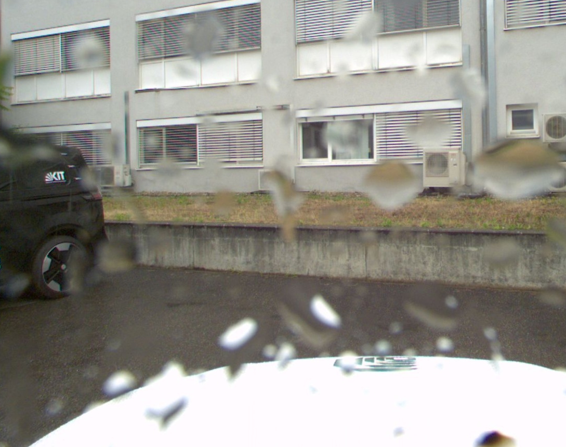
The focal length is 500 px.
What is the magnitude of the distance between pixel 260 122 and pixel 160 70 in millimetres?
3726

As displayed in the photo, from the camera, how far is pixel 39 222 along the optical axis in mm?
6421

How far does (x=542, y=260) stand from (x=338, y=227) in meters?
2.58

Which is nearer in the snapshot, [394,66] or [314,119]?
[394,66]

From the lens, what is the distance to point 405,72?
11.3m

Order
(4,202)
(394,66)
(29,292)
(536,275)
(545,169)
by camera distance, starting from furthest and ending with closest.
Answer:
1. (394,66)
2. (545,169)
3. (29,292)
4. (4,202)
5. (536,275)

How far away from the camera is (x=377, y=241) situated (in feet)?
21.1

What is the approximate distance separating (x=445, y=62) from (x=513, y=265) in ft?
22.6

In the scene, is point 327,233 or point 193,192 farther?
point 193,192

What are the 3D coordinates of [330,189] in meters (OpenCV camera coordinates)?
(1.26, -0.83, 12.66)

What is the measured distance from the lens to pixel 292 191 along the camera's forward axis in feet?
42.8

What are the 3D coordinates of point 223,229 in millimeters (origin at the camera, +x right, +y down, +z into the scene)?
(-794, 73, 7581)

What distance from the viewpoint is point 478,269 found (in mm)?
5832

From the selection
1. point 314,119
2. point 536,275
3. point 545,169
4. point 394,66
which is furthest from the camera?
point 314,119

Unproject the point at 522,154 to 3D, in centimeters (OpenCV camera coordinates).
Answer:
(524, -145, 1021)

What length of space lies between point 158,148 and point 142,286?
333 inches

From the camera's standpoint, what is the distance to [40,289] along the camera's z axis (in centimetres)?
666

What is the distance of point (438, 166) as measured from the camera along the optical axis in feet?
35.5

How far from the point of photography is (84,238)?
277 inches

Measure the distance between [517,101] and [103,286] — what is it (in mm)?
8665

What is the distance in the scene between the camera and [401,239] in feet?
20.5

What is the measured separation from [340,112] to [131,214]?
5464 mm

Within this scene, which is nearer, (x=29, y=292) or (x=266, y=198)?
(x=29, y=292)
